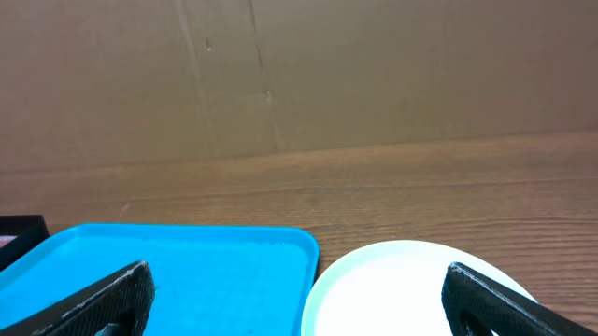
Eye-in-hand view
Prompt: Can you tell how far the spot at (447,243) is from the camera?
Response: 34cm

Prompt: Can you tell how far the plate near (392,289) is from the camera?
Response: 29cm

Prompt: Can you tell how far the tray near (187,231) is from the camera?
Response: 41cm

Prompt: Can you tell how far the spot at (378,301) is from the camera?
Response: 28cm

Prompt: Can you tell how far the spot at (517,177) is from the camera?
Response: 43cm

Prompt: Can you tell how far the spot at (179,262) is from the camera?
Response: 37cm

